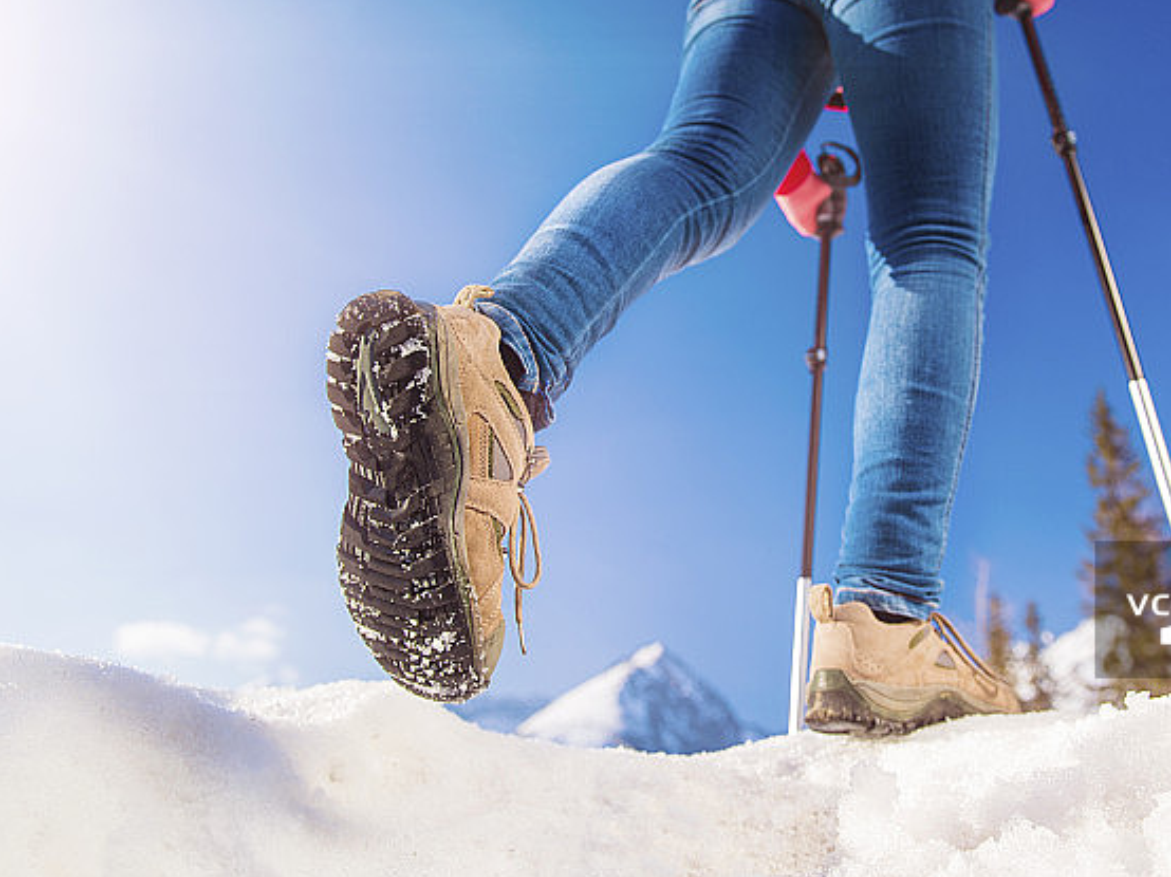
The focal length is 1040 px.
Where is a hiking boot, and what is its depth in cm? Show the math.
Location: (430, 487)
Endpoints: (417, 305), (447, 698)
Size in pixels = sqrt((447 - 417)**2 + (698 - 305)**2) = 394 px
True size ~ 27.3 cm
Depth = focal length * true size / size in pixels = 1040 * 27.3 / 394 = 72.1 cm
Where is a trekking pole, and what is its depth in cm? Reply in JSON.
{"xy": [1134, 370], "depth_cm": 155.3}
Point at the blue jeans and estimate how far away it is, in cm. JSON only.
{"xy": [740, 151], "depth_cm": 103.0}
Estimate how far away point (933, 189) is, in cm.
105.4
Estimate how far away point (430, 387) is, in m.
0.71
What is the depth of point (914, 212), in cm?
105.8
